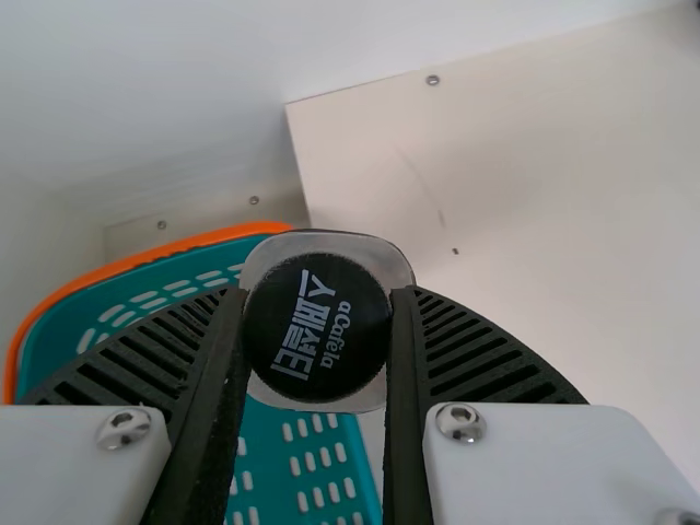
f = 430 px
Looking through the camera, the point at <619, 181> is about 41.5 cm away.
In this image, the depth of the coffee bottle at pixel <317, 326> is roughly 10.9 cm.
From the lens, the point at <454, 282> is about 39.5 cm away.
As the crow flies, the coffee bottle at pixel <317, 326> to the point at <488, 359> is 4.2 cm.
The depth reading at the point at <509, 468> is 6.0 cm.
